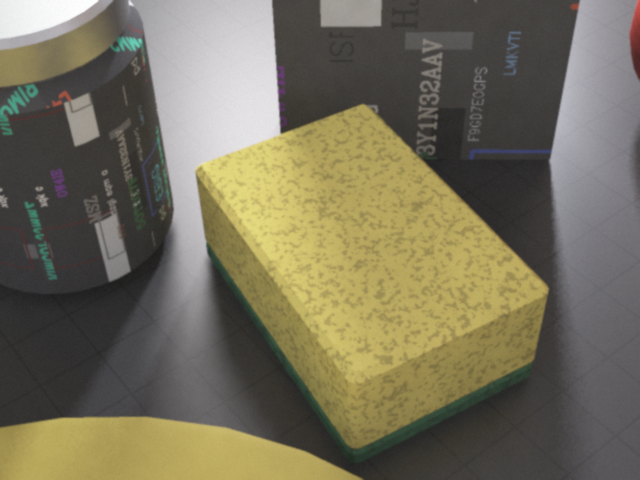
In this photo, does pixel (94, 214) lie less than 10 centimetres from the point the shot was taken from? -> Nope.
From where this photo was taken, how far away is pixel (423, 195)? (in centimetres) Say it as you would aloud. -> Twenty-nine centimetres.
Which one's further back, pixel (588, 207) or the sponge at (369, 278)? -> Pixel (588, 207).
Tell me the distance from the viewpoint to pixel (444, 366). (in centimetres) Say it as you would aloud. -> Twenty-six centimetres.
